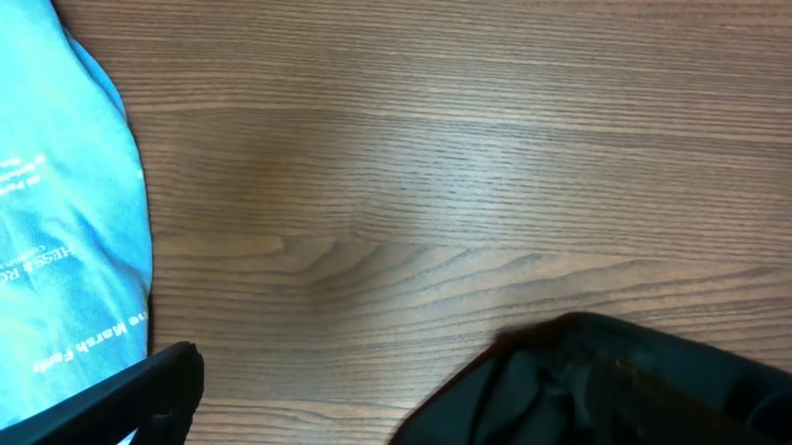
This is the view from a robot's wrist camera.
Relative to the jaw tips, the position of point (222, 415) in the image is lower.
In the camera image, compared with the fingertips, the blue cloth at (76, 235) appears higher.
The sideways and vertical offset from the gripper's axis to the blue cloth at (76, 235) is 8.3 inches to the left and 2.0 inches down.
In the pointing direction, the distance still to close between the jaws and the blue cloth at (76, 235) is 6.3 inches.
